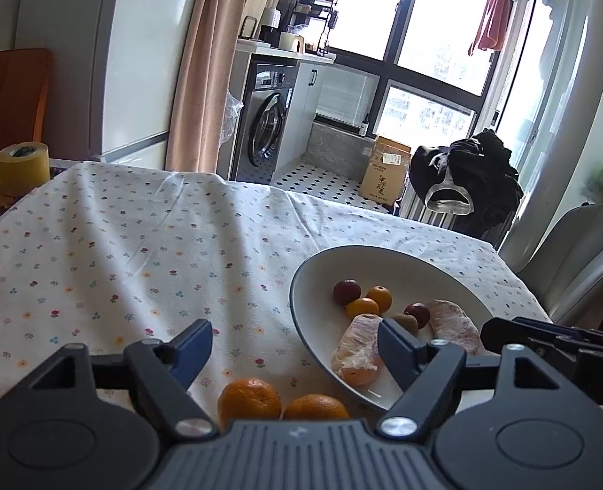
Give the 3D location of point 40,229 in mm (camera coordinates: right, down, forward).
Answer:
(-280, -15, 298)

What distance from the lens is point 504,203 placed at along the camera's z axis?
1093mm

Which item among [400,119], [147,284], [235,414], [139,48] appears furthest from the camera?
[400,119]

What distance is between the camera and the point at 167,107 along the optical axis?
1.061 metres

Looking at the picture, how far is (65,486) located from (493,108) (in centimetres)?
283.1

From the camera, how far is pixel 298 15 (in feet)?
7.881

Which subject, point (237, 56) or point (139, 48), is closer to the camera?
point (139, 48)

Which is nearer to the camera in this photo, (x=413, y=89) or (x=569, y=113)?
(x=569, y=113)

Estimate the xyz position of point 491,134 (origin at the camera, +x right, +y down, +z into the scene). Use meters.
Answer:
(0.725, -0.417, 1.142)

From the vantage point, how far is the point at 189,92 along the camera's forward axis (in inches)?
42.71

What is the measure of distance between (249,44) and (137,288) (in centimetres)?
144.8

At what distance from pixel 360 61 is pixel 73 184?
2687 mm

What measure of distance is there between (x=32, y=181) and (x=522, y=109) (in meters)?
2.065

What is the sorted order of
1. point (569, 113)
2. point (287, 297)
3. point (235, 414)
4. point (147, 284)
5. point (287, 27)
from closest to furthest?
point (235, 414) → point (147, 284) → point (287, 297) → point (569, 113) → point (287, 27)

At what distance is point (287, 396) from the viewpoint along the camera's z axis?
233mm

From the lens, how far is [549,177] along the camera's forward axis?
1.062m

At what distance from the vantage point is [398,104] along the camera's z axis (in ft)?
8.625

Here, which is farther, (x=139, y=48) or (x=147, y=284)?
(x=139, y=48)

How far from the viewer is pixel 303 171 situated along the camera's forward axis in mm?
2730

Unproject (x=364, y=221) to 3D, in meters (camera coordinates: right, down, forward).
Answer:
(0.093, -0.035, 0.509)

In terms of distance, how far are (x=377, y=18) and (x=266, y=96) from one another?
58.07 inches

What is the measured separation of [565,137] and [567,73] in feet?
1.243

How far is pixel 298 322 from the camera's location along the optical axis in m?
0.247
